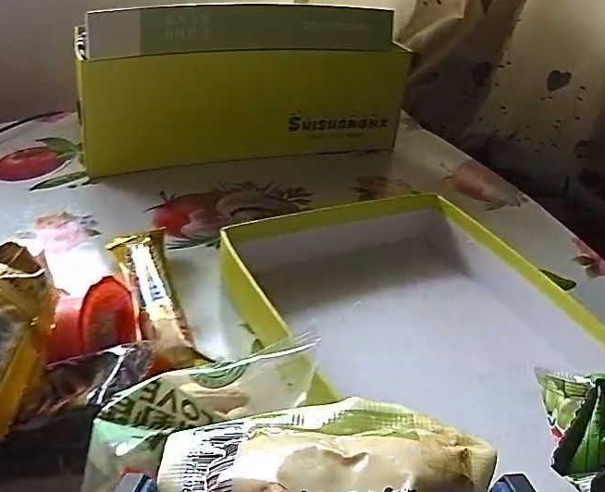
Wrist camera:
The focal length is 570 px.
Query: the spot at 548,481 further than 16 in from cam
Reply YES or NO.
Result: NO.
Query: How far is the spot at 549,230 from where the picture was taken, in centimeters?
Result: About 41.0 cm.
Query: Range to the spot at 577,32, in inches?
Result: About 31.1 in.
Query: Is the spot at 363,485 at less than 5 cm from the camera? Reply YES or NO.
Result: NO.
